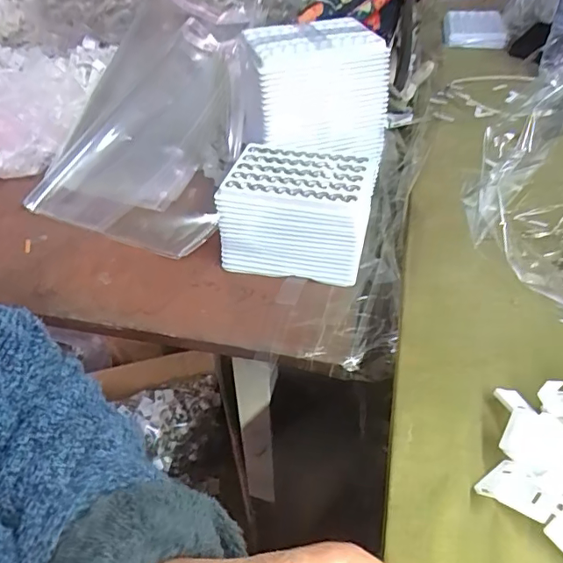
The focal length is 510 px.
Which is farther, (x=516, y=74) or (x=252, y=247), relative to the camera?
(x=516, y=74)

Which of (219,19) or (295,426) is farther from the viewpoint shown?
(219,19)

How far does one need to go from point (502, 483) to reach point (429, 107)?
496 millimetres

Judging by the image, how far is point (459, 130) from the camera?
1.917 feet

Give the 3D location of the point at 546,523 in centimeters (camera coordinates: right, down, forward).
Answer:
(13.5, 12.3, 26.2)

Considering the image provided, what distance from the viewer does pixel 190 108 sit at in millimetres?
717

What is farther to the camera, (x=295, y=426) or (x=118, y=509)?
(x=295, y=426)

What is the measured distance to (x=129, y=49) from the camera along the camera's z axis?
81.3 cm

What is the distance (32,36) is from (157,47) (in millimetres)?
402

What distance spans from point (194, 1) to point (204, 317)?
0.535 meters

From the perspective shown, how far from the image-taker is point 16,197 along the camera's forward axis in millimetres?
600

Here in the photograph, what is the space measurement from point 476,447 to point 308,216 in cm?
21.8

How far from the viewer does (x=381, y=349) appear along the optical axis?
1.355 feet

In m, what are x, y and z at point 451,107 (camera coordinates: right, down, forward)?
(0.213, -0.219, 0.646)

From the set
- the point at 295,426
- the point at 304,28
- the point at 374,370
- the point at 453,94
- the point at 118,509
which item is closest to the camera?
the point at 118,509

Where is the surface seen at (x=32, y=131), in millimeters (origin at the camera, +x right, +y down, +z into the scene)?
(-295, -178, 611)

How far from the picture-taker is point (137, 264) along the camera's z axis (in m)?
0.500

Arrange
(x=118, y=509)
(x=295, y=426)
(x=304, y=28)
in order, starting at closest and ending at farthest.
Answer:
(x=118, y=509), (x=304, y=28), (x=295, y=426)

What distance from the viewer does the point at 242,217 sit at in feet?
1.481

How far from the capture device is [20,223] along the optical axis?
0.567m

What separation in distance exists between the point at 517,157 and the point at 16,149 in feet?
1.768

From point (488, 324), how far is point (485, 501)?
129mm

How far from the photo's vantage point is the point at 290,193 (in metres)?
0.432
